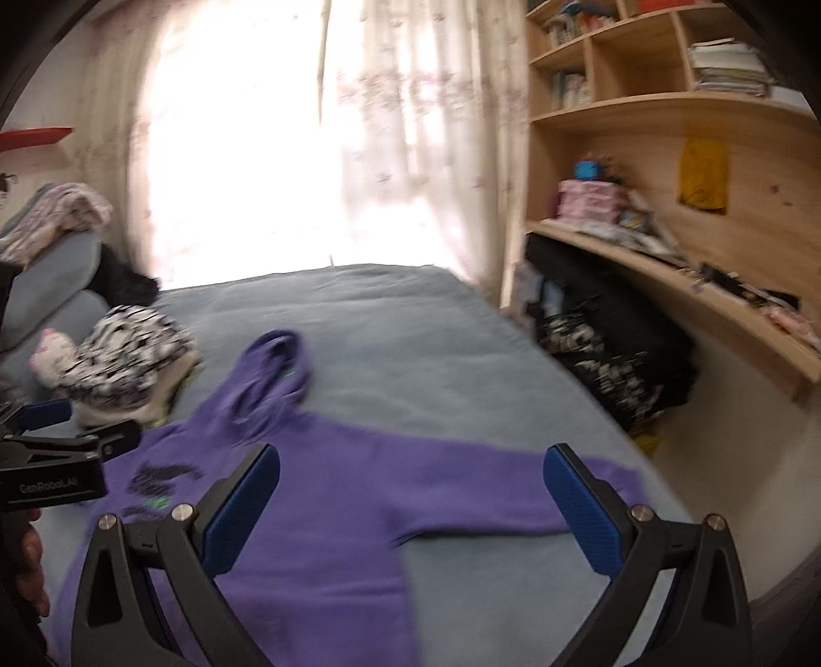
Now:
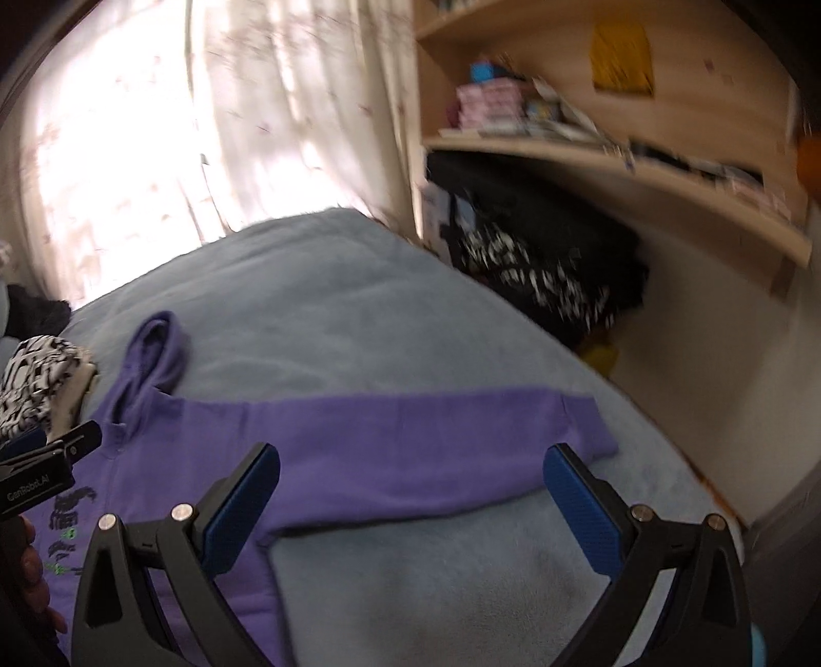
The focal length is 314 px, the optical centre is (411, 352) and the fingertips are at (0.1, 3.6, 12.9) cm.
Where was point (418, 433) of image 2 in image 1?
[520, 478]
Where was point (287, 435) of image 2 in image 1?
[418, 464]
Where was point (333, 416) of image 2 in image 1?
[457, 456]
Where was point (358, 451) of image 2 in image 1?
[476, 484]
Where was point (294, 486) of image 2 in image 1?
[428, 501]
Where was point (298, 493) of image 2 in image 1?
[433, 506]
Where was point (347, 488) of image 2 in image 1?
[471, 507]
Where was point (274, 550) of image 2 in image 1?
[406, 546]
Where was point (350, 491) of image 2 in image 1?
[474, 509]
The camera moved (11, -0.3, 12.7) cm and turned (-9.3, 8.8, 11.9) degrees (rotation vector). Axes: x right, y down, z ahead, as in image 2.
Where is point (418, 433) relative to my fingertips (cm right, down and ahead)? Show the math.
In image 1: (520, 478)
Lens distortion: too large to triangulate
Depth ≈ 32.3 cm
Right of the camera ≈ 0.7 cm
Down from the camera ≈ 8.6 cm
Offset = (right, down, depth) − fingertips = (0.7, 8.6, 32.3) − (0.1, 3.6, 12.9) = (0.6, 5.0, 19.4) cm
Would closing now pinch that exact spot? no
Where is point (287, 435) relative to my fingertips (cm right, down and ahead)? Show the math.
In image 1: (418, 464)
Lens distortion: too large to triangulate
Depth ≈ 33.2 cm
Right of the camera ≈ -14.3 cm
Down from the camera ≈ 9.6 cm
Offset = (right, down, depth) − fingertips = (-14.3, 9.6, 33.2) − (0.1, 3.6, 12.9) = (-14.4, 6.0, 20.3) cm
Would closing now pinch that exact spot? no
